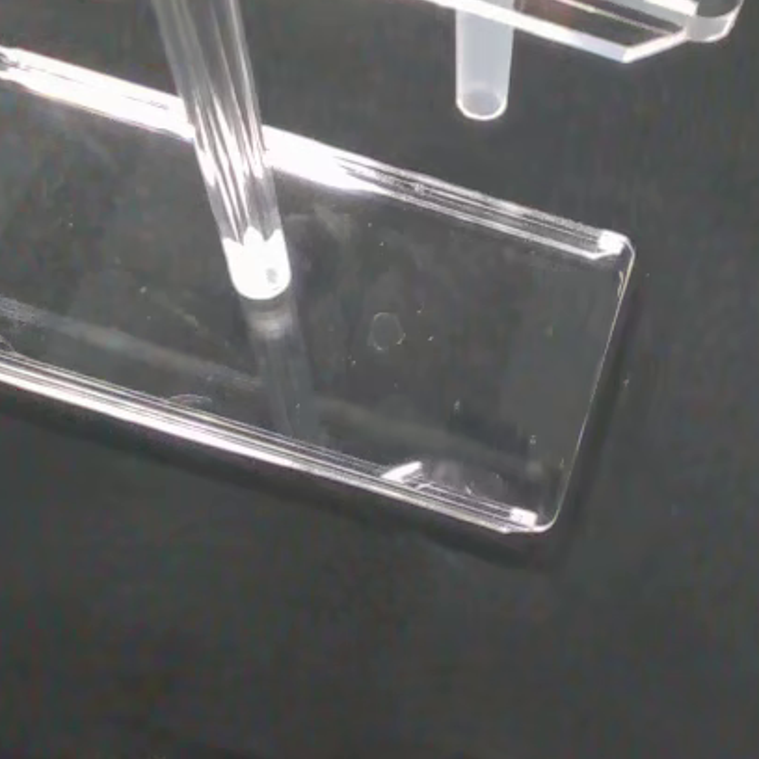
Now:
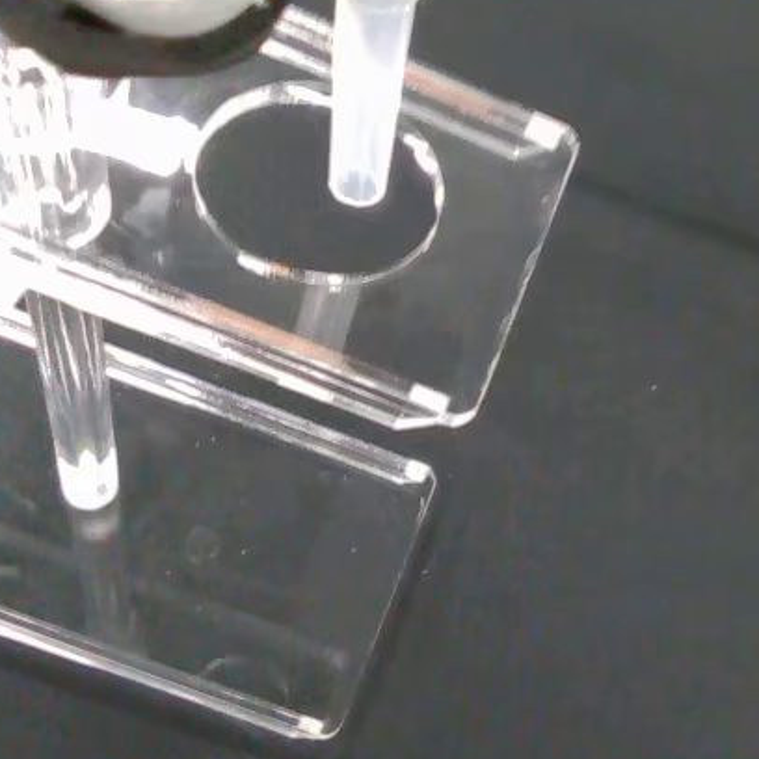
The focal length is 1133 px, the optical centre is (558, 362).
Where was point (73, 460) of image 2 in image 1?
[238, 237]
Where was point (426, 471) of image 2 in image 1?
[623, 241]
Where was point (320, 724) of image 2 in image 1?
[533, 516]
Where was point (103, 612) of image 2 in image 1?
[288, 410]
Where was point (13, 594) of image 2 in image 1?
[192, 400]
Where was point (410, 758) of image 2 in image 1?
[633, 551]
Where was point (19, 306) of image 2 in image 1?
[164, 89]
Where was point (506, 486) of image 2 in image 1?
[715, 255]
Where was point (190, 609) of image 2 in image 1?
[380, 401]
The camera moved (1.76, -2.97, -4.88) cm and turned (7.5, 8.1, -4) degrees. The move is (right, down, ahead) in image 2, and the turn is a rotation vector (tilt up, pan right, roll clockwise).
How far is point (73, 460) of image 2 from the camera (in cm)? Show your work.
Same point in image 1: (238, 237)
Lens distortion: small
With the camera's turn undone = (238, 237) rotated by (-7.5, -8.1, 4) degrees = (65, 355)
Parallax in y = 355 - 460 = -105 px
Pixels from centre = 355 - 362 = -7 px
Depth = (focal length * move down - pixels from centre * move ahead) / parallax = (1133 * (-2.97) - (-7) * (-4.88)) / (-105) = (-3365.01 - 34.16) / (-105) = -3399.17 / (-105) = 32.4 cm
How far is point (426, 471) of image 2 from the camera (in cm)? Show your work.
Same point in image 1: (623, 241)
Lens distortion: small
With the camera's turn undone = (623, 241) rotated by (-7.5, -8.1, 4) degrees = (466, 389)
Parallax in y = 389 - 471 = -82 px
Pixels from centre = 389 - 362 = 27 px
Depth = (focal length * move down - pixels from centre * move ahead) / parallax = (1133 * (-2.97) - 27 * (-4.88)) / (-82) = (-3365.01 - (-131.76)) / (-82) = -3233.25 / (-82) = 39.4 cm
